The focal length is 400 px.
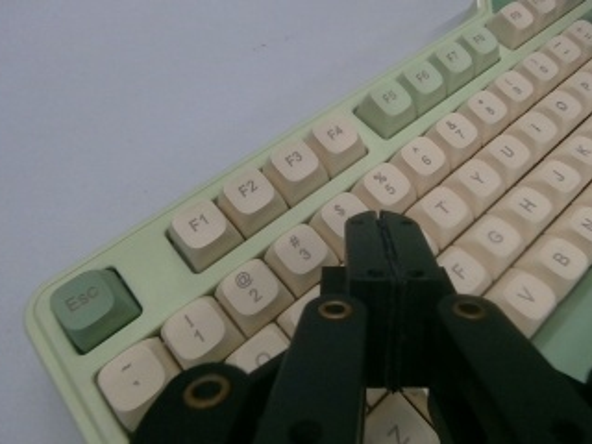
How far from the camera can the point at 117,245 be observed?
136 mm

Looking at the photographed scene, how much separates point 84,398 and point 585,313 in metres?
0.146

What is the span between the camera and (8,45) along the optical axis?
0.822ft

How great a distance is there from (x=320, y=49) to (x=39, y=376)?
8.01 inches

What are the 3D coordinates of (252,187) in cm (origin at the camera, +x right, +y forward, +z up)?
(-1.4, 13.4, 1.1)

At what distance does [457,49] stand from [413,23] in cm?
9.0

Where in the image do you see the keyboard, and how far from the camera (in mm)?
(537,185), 137 mm

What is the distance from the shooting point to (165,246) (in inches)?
5.32

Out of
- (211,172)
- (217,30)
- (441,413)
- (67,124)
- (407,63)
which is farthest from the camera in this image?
(217,30)

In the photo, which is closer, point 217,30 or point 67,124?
point 67,124

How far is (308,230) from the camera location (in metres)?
0.128

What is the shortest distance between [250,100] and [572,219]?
0.517 feet

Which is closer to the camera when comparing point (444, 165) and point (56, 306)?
point (56, 306)

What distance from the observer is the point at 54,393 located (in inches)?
5.64

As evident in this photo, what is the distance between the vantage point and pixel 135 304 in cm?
12.7

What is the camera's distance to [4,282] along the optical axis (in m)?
0.168

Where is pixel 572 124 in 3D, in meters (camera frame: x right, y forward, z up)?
(0.113, 0.153, 0.040)

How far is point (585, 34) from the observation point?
0.173m
